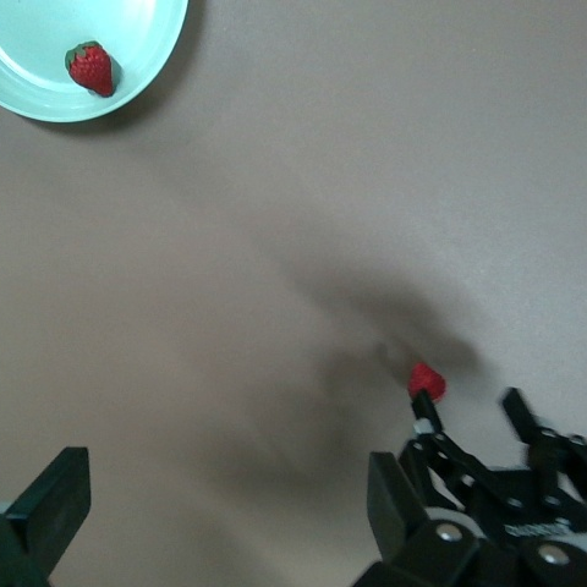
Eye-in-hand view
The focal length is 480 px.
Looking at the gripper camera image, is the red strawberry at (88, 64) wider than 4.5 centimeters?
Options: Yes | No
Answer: No
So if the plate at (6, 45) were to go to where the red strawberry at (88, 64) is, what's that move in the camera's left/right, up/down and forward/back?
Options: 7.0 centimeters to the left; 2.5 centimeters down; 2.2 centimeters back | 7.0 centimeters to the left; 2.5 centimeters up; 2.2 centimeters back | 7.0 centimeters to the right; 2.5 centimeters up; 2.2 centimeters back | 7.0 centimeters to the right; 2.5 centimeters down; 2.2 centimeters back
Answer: 7.0 centimeters to the right; 2.5 centimeters down; 2.2 centimeters back
